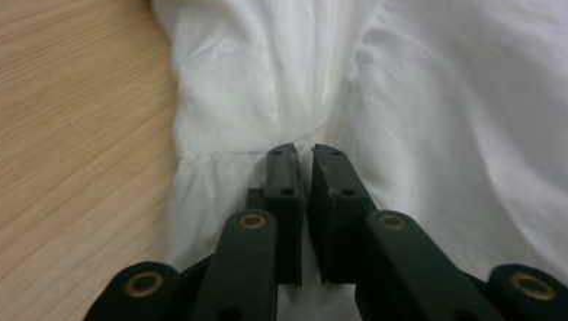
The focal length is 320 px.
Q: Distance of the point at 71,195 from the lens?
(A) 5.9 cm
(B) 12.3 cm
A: (B) 12.3 cm
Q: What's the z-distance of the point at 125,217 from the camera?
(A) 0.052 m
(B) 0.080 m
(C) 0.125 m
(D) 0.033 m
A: (C) 0.125 m
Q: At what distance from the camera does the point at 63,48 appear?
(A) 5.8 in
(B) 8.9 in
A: (A) 5.8 in
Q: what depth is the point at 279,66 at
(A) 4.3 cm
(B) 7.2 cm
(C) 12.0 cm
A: (C) 12.0 cm
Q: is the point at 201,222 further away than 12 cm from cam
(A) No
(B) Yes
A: (A) No
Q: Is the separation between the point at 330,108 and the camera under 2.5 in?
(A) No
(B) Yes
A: (A) No
